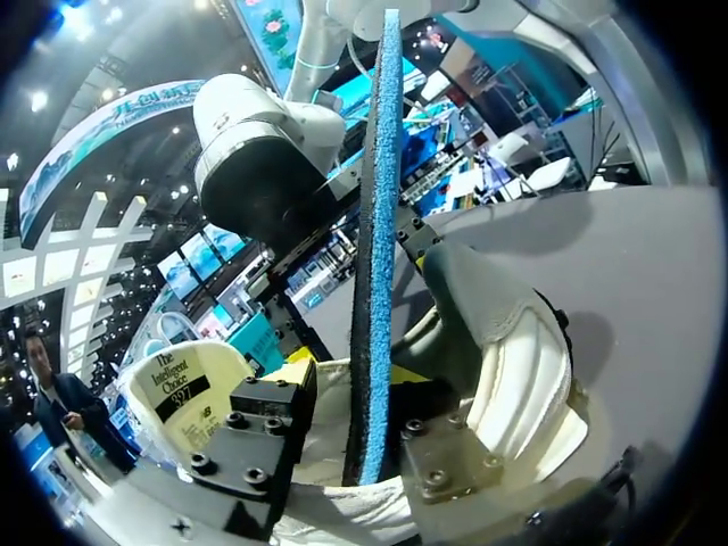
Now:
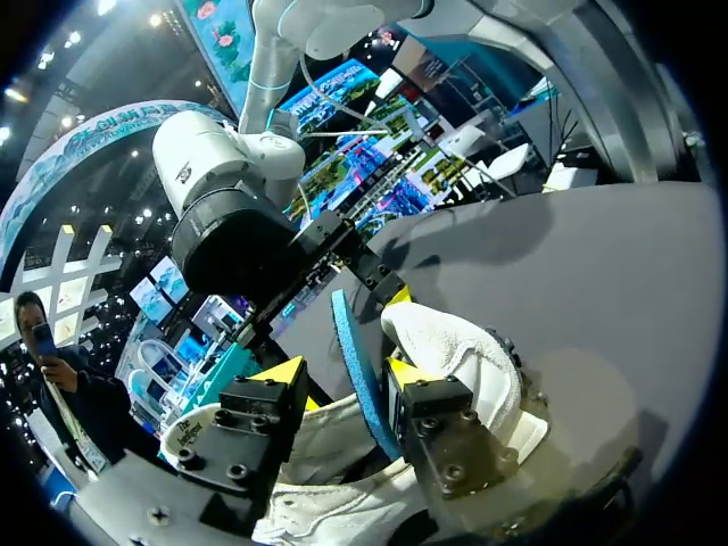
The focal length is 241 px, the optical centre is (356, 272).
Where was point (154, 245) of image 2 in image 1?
[187, 221]
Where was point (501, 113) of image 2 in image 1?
[545, 124]
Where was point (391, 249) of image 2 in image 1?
hidden
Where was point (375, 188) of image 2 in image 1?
[415, 187]
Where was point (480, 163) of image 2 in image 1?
[521, 175]
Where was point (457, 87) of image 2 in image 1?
[504, 94]
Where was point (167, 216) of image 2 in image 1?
hidden
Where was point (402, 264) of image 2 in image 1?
hidden
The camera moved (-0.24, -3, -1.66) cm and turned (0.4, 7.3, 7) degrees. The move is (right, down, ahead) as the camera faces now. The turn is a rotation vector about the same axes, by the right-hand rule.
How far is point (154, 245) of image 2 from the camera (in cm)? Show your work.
Match in image 1: (187, 221)
Lens distortion: too large to triangulate
Depth ≈ 469.0 cm
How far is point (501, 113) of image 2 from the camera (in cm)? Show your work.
Match in image 1: (545, 124)
Lens distortion: too large to triangulate
Depth ≈ 147.2 cm
